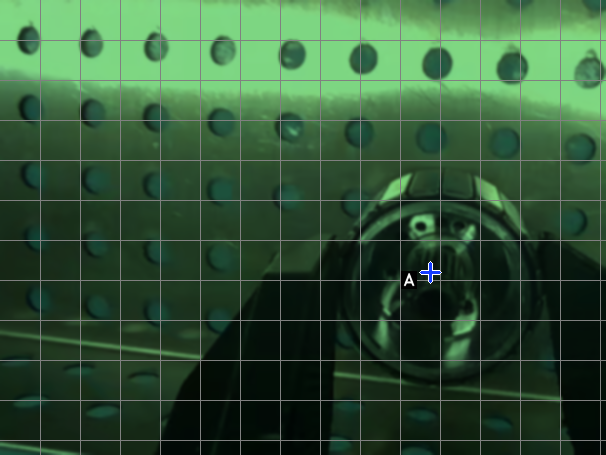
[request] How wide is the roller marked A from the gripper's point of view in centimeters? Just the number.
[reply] 3.2
